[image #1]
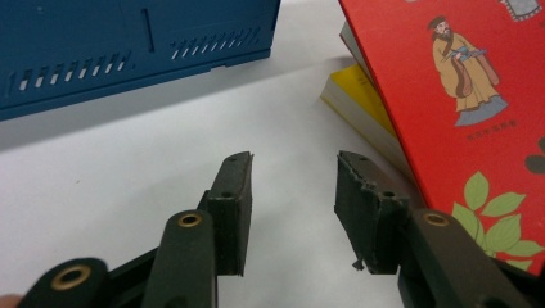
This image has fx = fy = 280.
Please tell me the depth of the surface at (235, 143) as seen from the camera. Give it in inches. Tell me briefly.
Close to 6.3 in.
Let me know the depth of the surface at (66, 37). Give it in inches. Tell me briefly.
Estimated at 5.1 in.
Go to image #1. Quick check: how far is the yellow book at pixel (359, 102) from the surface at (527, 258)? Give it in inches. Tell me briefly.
Somewhere around 4.2 in.
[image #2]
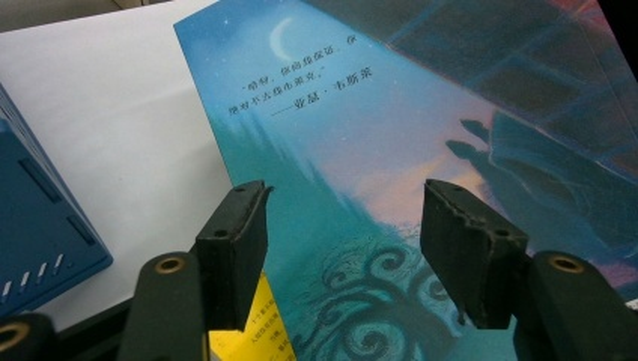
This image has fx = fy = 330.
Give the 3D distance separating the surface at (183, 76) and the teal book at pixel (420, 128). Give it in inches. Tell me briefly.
About 8.4 in, straight-line.
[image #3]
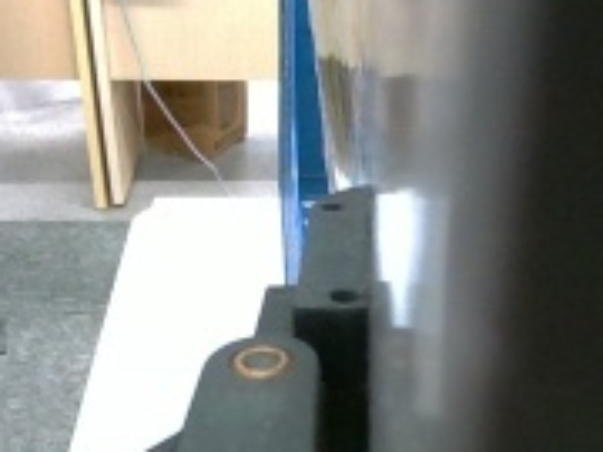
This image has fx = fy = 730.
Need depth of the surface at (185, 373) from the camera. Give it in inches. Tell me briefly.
Around 14.5 in.
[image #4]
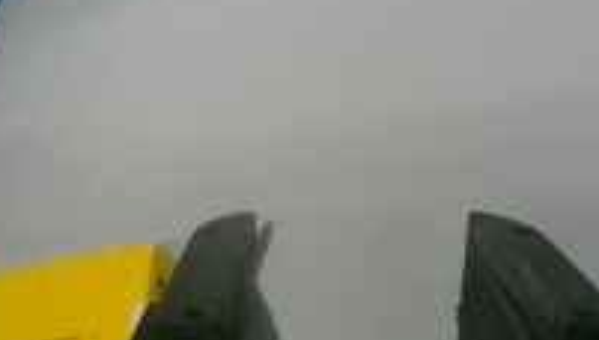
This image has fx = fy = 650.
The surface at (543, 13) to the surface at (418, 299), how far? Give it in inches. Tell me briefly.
Around 4.2 in.
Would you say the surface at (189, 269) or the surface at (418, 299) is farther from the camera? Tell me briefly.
The surface at (418, 299) is the farther one.
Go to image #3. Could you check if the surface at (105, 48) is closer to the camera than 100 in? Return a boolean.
true
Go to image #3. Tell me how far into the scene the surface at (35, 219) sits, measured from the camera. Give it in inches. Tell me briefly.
70.1 in from the camera.
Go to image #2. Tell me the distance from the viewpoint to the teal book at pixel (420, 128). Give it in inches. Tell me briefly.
Estimated at 5.9 in.
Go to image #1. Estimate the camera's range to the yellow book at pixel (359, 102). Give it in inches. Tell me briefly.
6.7 in, roughly.
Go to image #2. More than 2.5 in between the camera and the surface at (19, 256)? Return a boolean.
true
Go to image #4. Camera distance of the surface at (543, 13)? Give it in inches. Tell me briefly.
About 8.5 in from the camera.
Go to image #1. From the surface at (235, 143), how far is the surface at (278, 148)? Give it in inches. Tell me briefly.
Close to 1.0 in.
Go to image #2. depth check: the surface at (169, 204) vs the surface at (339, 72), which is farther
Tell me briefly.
It's the surface at (169, 204).
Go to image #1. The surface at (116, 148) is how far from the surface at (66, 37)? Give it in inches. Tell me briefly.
approx 2.2 in
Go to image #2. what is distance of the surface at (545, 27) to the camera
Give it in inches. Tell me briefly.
It's 5.4 in away.
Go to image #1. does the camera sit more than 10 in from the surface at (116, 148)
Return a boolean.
false
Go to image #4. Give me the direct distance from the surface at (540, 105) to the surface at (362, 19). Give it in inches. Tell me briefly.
Close to 3.1 in.
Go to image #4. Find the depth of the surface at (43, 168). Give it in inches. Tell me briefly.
Looks like 10.5 in.
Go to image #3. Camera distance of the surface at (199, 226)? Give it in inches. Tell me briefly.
Close to 19.2 in.
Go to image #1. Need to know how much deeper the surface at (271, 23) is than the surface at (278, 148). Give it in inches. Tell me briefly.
Approximately 1.0 in.
